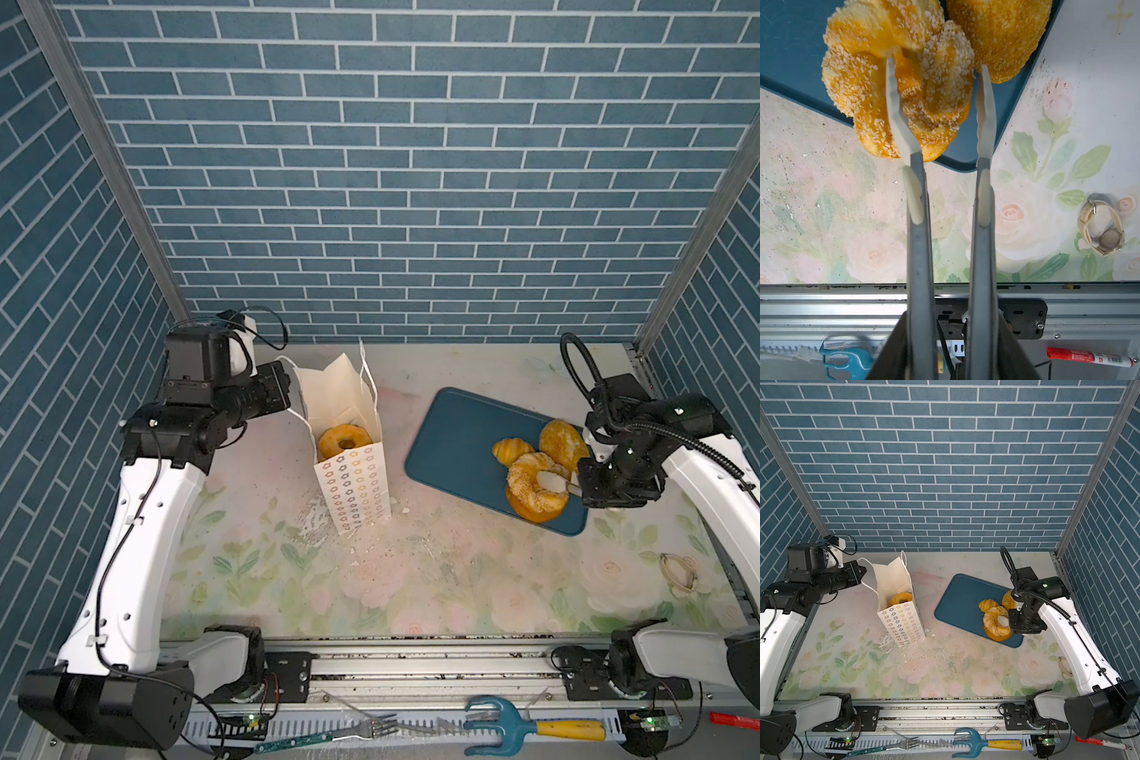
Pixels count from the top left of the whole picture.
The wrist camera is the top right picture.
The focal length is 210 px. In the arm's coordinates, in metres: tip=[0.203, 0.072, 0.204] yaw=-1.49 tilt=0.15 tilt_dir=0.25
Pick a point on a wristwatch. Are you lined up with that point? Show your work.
Wristwatch: at (1101, 227)
Going straight down, the gripper lands at: (949, 189)
Gap right in the image ≈ 0.210 m
Gap up in the image ≈ -0.051 m
Image right, in the arm's axes = (cos(yaw), sin(yaw)) = (cos(-1.49), sin(-1.49)) = (0.081, -0.997)
Image up, in the arm's axes = (-sin(yaw), cos(yaw)) = (0.997, 0.081)
Move = gap right × image right + gap up × image up = 0.210 × (0.081, -0.997) + (-0.051) × (0.997, 0.081) = (-0.034, -0.214) m
New position = tip + move = (0.203, 0.072) + (-0.034, -0.214) = (0.169, -0.142) m
Length of the move = √((-0.034)² + (-0.214)²) = 0.217 m
Lined up (within 0.02 m)? 0.217 ≥ 0.02, so no
